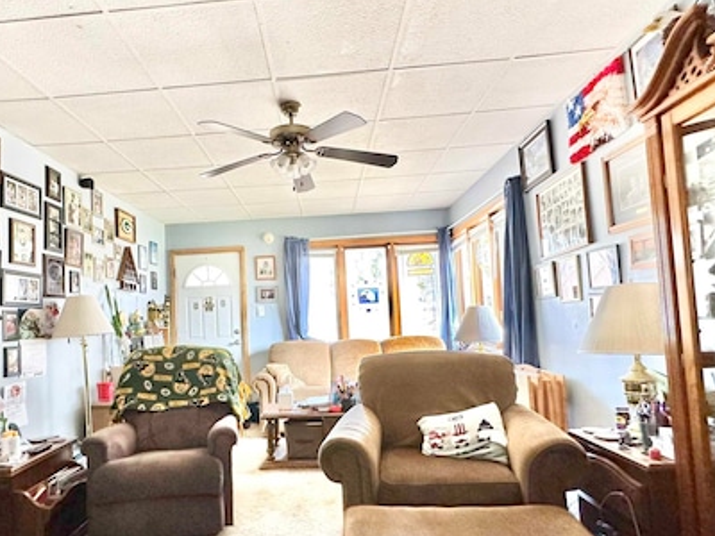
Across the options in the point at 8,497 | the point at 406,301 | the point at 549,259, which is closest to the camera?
the point at 8,497

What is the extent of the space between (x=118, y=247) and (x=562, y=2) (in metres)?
4.11

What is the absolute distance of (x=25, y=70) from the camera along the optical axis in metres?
2.31

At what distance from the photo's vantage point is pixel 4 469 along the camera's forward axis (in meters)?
2.13

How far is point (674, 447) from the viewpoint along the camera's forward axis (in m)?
1.80

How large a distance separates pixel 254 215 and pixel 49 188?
9.00 ft

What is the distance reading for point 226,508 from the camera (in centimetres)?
266

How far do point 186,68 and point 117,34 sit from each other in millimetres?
392

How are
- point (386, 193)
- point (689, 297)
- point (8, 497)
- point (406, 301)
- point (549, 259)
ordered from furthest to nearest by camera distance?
1. point (406, 301)
2. point (386, 193)
3. point (549, 259)
4. point (8, 497)
5. point (689, 297)

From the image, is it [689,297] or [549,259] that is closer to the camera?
[689,297]

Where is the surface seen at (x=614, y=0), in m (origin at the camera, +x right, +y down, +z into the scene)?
(1.05, -1.11, 2.31)

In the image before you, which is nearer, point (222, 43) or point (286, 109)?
point (222, 43)

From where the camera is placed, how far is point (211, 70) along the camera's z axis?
250 centimetres

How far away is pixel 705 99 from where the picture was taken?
5.43 ft

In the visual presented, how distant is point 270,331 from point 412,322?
1.80 m

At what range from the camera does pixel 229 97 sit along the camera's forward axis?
280 cm

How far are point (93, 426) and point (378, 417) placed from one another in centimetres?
269

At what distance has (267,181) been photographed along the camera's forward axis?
4.52 meters

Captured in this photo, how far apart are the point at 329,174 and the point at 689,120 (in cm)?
300

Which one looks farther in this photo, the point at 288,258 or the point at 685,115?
the point at 288,258

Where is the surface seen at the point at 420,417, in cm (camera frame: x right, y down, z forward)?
(31, 77, 258)

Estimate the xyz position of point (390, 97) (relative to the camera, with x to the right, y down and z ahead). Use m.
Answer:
(0.17, -0.98, 3.01)

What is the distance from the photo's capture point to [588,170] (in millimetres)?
3146
